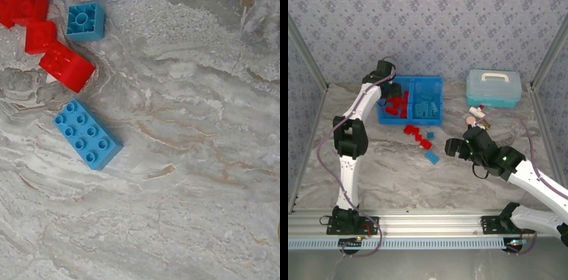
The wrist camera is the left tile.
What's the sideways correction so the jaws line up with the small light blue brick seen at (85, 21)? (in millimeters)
left by 27 mm
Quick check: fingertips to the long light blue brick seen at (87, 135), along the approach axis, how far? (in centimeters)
18.4 cm
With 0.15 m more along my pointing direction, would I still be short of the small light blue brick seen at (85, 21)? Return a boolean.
true
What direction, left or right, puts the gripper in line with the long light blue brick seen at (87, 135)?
left
